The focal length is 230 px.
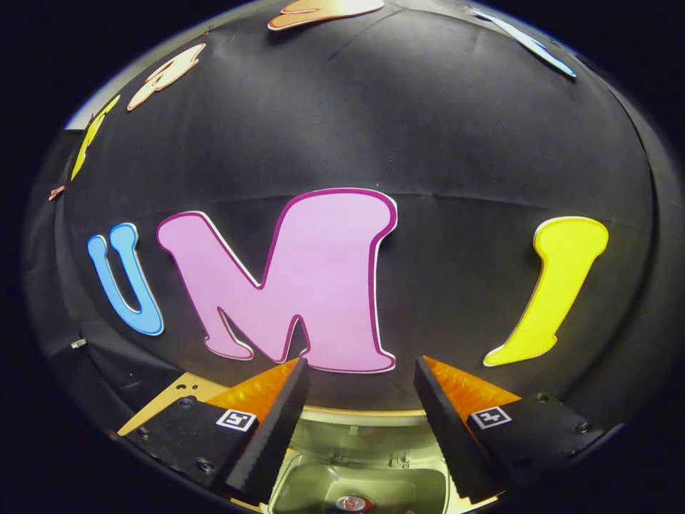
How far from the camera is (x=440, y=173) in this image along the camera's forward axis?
19.3 centimetres

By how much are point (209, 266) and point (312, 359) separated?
0.702 feet

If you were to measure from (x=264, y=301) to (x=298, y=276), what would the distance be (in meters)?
0.070

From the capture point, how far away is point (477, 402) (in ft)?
0.229

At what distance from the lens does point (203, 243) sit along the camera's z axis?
0.865 feet

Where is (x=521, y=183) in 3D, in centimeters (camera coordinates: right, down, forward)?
(18.3, -8.9, 17.4)

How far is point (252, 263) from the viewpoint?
0.865ft

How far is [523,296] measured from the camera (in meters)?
0.223

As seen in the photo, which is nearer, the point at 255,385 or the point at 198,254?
the point at 255,385

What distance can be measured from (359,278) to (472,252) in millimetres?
125

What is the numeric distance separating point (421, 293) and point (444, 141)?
0.185 m

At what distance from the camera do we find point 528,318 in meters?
0.232

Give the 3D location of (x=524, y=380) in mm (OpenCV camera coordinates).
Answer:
(383, 296, 303)

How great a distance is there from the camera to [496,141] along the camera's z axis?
16.5 centimetres

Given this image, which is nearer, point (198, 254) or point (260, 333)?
point (198, 254)

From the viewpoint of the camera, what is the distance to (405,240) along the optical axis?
22.4cm

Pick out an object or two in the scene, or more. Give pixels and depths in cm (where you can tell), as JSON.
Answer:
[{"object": "table", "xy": [185, 389], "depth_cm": 56.4}, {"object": "pop can", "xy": [354, 504]}, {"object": "lid", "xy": [360, 435]}]

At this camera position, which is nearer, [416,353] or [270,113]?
[270,113]
